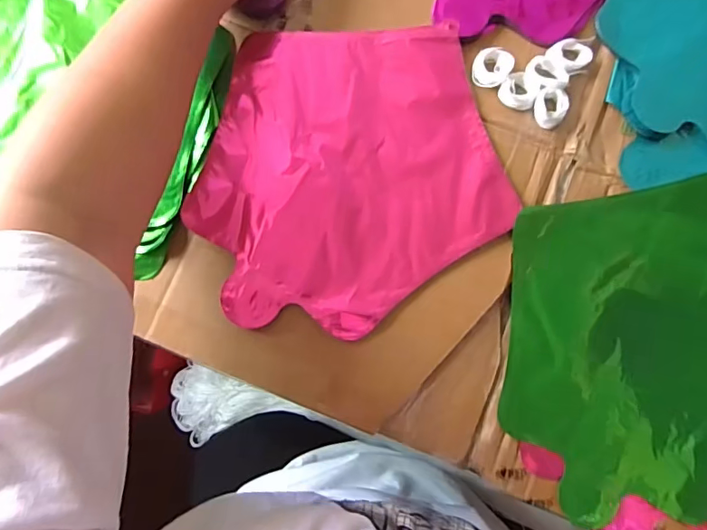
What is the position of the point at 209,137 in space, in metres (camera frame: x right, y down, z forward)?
(-0.110, -0.097, 0.387)

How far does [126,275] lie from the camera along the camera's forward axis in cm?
28.3

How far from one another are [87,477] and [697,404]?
39.1 cm

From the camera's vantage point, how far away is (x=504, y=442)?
36.3 centimetres

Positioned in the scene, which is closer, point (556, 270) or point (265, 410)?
point (556, 270)

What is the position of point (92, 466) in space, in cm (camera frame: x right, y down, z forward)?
(-10.5, 8.1, 20.4)

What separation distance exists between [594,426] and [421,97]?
0.906 ft

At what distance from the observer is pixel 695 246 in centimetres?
37.8

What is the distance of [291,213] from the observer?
14.76 inches

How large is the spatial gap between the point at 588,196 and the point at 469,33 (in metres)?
0.157

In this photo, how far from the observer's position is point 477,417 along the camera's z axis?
1.206ft

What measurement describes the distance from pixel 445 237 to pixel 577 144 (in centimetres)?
12.9

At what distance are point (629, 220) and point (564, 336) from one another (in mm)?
102

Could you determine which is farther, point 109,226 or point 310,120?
point 310,120

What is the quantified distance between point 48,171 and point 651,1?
1.483ft

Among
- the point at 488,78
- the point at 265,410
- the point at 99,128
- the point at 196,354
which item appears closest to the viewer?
the point at 99,128

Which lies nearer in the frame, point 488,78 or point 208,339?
point 208,339

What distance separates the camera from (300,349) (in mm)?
367

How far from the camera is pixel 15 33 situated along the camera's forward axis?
0.403m

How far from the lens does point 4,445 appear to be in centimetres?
17.9

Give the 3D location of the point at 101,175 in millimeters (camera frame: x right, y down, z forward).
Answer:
(-130, -47, 263)

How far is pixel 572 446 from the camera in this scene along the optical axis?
365 mm

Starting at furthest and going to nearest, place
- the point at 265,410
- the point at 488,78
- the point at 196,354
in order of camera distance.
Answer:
the point at 265,410
the point at 488,78
the point at 196,354
